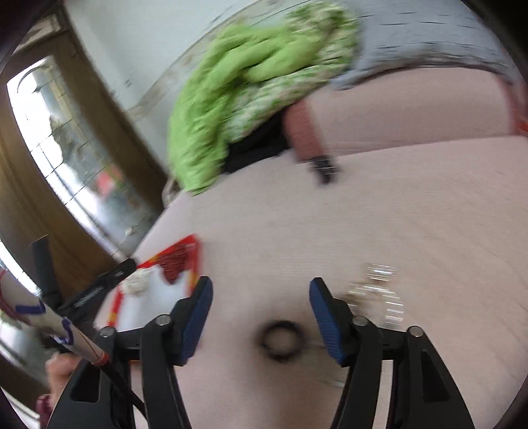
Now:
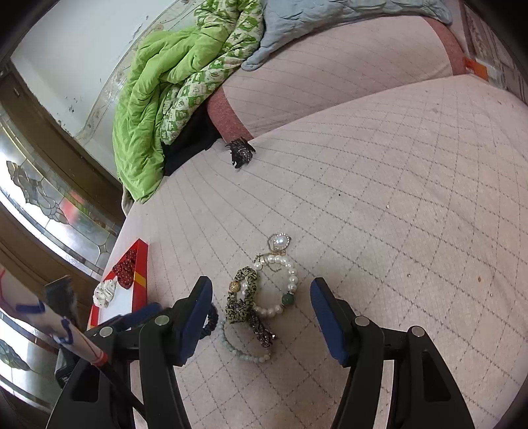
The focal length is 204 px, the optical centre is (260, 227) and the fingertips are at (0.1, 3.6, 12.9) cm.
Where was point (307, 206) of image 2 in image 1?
[397, 241]
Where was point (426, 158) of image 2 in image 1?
[493, 216]
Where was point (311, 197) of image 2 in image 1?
[401, 233]
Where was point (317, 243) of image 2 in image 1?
[411, 280]
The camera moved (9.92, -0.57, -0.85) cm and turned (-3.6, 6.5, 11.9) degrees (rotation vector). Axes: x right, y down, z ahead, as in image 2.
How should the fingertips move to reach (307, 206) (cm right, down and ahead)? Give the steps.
In image 1: (397, 241)
Lens distortion: too large to triangulate
Depth by eye ≈ 25.2 cm
Right of the camera = (x - centre x) · depth / focal length = (307 - 260) · 25.2 / 204 = 5.8 cm
Down from the camera = (y - centre y) · depth / focal length = (206 - 227) · 25.2 / 204 = -2.6 cm
From the fingertips = (right, down, depth) - fingertips = (5.8, -2.6, 25.2) - (0.1, 3.6, 12.9) = (5.7, -6.2, 12.3) cm
Would the fingertips close on that exact spot? no
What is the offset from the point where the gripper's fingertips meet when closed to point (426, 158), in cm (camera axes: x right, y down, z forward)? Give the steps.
In image 1: (493, 216)
Lens distortion: too large to triangulate
Depth by eye ≈ 18.2 cm
Right of the camera ≈ 21.0 cm
Down from the camera ≈ -8.8 cm
From the fingertips = (right, down, depth) - fingertips = (21.0, -8.8, 18.2) - (0.1, 3.6, 12.9) = (20.9, -12.4, 5.3) cm
Would the fingertips close on that exact spot? no
